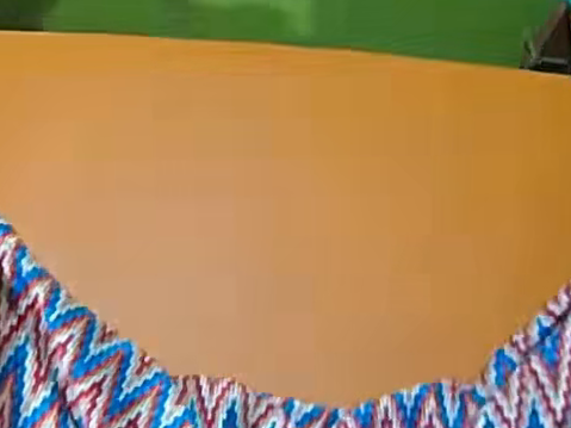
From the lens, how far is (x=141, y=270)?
2.682 feet

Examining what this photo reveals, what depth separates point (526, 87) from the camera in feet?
2.535

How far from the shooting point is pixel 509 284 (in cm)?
79.1

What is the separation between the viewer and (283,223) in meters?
0.858

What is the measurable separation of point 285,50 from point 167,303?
1.017 feet

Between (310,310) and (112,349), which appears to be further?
(310,310)

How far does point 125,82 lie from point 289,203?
0.731 feet

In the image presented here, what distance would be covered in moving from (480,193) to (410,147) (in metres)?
0.092

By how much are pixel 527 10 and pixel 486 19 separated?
5.9cm

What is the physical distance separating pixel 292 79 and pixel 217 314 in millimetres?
278

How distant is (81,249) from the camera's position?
0.783 metres

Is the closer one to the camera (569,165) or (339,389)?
(569,165)

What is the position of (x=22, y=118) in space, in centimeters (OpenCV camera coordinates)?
(-26.5, -9.5, 75.0)

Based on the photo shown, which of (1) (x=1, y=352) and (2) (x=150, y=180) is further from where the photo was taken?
(2) (x=150, y=180)

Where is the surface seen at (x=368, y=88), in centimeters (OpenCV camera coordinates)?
(9.1, -13.7, 83.6)

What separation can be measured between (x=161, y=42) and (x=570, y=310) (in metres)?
0.500

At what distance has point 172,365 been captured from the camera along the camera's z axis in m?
0.828

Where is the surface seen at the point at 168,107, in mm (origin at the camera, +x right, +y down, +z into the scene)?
(-128, -115, 819)

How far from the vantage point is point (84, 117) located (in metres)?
0.780

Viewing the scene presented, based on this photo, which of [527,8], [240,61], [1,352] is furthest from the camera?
[527,8]

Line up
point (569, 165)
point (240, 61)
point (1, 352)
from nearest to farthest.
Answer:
point (1, 352) → point (569, 165) → point (240, 61)

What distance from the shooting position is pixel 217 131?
2.752 ft

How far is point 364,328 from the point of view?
0.848 meters
